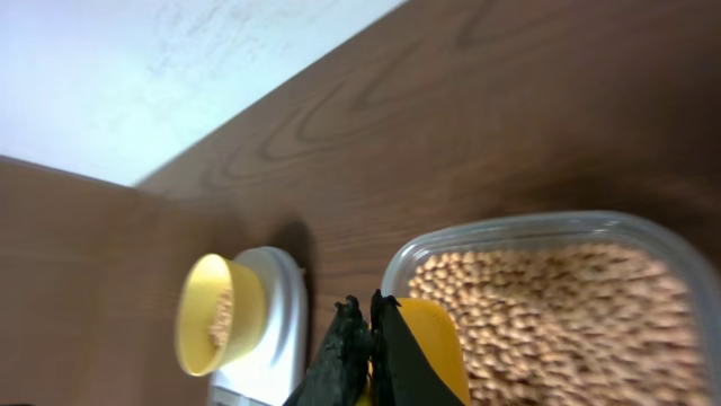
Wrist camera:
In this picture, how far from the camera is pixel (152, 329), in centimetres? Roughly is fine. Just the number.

66

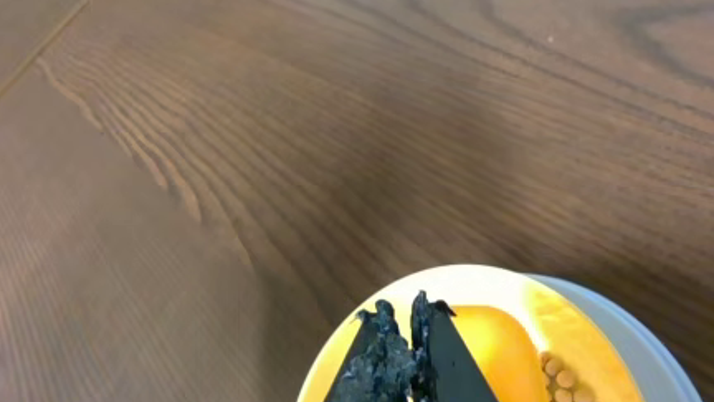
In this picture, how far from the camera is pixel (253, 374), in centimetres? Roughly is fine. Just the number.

32

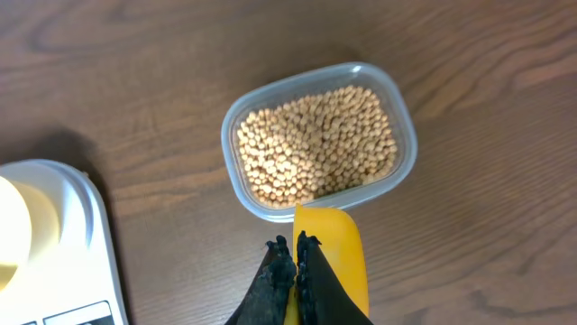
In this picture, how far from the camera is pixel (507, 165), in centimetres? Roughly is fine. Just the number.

31

